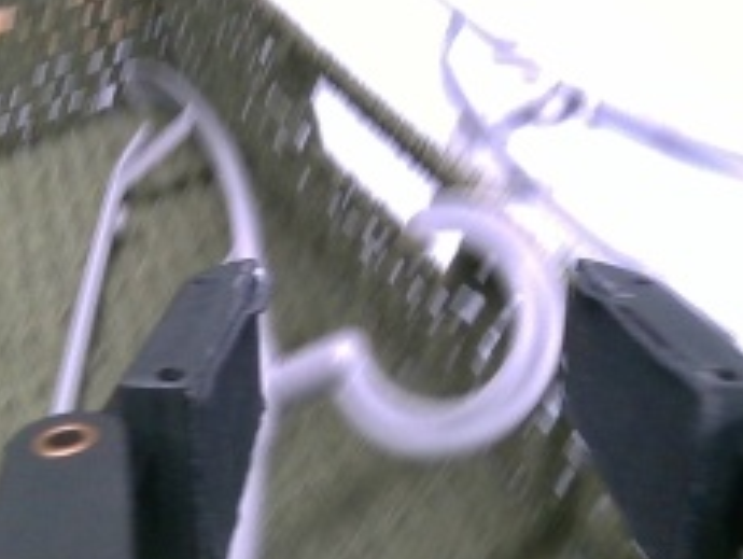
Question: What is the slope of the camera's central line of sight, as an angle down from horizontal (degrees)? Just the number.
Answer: 53

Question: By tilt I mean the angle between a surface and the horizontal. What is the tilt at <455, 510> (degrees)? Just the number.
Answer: 3

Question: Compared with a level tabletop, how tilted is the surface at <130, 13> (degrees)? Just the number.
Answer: 87

